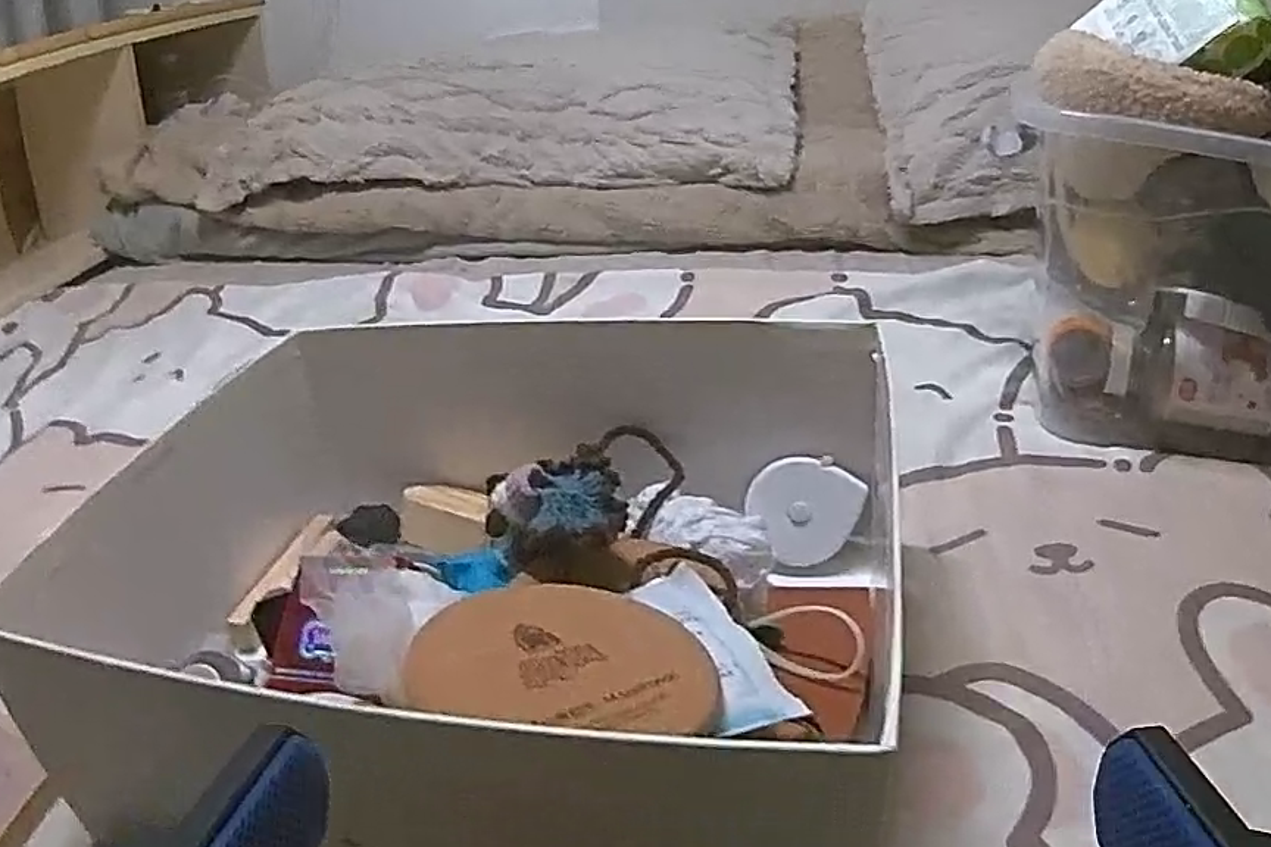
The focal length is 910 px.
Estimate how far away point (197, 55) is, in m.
1.191
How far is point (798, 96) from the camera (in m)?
1.019
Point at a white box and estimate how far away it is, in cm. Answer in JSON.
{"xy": [564, 838], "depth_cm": 21.0}
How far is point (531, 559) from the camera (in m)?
0.352
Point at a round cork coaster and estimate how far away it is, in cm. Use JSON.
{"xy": [531, 653], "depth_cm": 26.7}
